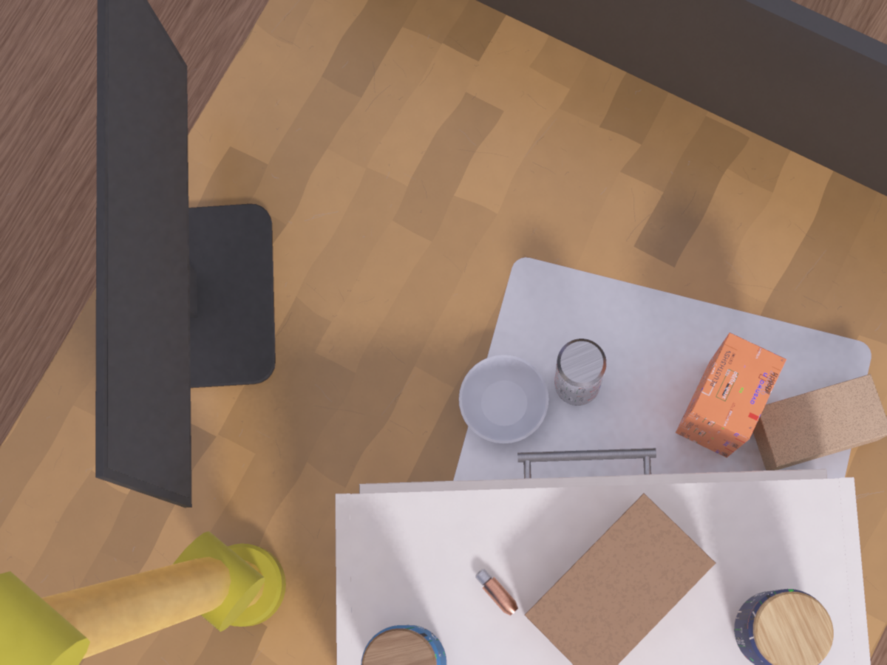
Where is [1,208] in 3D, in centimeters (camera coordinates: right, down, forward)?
(-85.7, -24.0, 265.9)

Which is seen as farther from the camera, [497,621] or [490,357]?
[490,357]

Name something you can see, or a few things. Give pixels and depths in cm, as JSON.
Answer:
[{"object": "jar", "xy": [783, 629], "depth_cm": 124.2}]

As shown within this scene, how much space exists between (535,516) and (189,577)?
1.156 ft

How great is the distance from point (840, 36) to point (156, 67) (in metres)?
0.70

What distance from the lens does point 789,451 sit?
149.2cm

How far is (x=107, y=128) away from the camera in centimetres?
126.3

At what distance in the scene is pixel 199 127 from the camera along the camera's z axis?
1682 millimetres

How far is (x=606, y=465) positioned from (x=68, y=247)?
1436 millimetres

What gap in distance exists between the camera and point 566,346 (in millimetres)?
1463

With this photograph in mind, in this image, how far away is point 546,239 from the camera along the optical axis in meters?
1.63

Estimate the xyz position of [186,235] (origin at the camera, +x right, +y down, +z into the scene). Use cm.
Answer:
(-29.0, -11.0, 154.9)

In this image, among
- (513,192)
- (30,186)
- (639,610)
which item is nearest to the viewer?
(639,610)

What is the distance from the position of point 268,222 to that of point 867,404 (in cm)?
71.8

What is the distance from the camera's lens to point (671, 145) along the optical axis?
1.64 metres

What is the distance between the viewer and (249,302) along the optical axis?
162.2 cm

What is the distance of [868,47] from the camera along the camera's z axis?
4.392ft

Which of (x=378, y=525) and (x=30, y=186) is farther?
(x=30, y=186)
